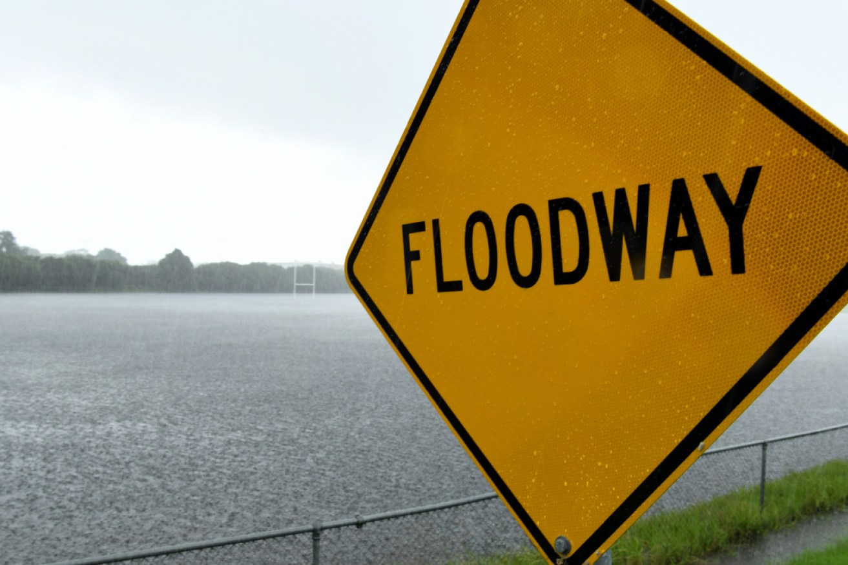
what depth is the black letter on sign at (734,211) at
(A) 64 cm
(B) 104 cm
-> (B)
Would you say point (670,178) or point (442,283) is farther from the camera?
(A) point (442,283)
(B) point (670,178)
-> (A)
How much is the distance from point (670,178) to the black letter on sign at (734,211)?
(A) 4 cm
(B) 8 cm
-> (B)
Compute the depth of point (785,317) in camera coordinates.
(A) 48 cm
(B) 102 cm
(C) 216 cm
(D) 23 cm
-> (B)
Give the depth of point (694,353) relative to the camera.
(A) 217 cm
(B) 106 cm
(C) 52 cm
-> (B)
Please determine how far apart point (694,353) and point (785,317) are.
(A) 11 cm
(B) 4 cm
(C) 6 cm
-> (A)
